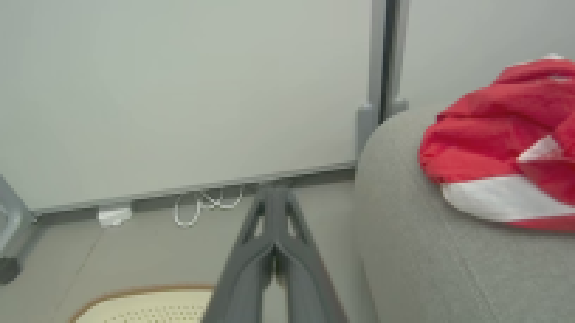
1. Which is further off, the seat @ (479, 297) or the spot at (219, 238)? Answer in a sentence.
From the camera's viewpoint, the farther of the seat @ (479, 297) and the spot at (219, 238) is the spot at (219, 238).
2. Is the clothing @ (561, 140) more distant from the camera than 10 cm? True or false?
true
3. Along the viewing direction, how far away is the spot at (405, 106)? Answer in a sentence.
Judging by eye, the spot at (405, 106) is 73.5 cm from the camera.
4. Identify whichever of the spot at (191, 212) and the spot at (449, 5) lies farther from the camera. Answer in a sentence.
For the spot at (191, 212) versus the spot at (449, 5), the deeper object is the spot at (191, 212).
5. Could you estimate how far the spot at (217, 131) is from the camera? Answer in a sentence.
From where the picture was taken, the spot at (217, 131) is about 72.6 cm away.
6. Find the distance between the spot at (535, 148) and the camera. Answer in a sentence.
From where the picture was taken, the spot at (535, 148) is about 23.8 cm away.
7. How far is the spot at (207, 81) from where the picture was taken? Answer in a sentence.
From where the picture was taken, the spot at (207, 81) is about 65.7 cm away.
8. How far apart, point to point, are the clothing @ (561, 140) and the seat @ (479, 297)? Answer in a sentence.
The distance from the clothing @ (561, 140) to the seat @ (479, 297) is 12.8 cm.
